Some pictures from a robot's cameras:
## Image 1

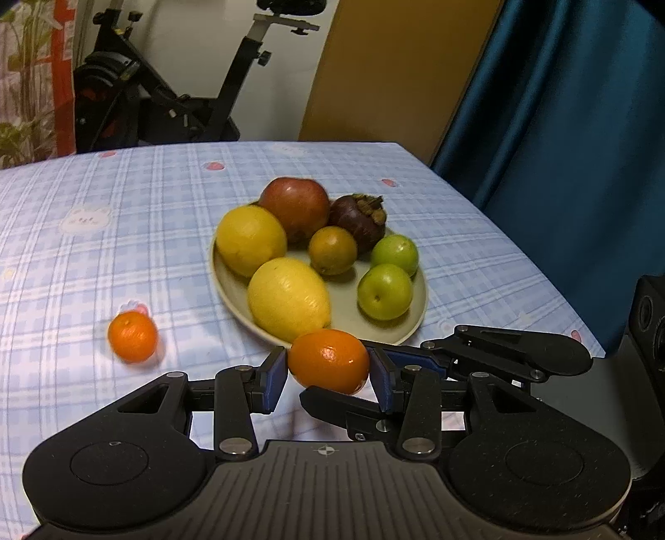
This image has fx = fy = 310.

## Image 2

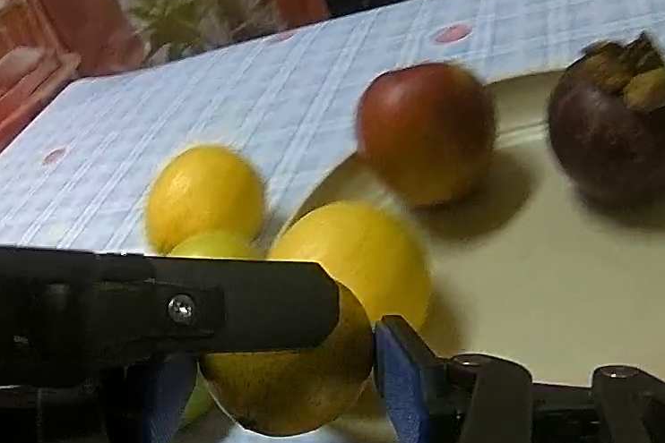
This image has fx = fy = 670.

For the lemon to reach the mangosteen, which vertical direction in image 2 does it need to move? Up
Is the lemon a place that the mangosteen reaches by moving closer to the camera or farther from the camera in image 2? Farther
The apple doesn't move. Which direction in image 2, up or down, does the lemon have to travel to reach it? Up
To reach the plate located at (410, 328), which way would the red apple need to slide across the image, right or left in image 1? Right
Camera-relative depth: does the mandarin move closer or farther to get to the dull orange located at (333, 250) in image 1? Farther
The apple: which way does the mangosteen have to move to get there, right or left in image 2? Left
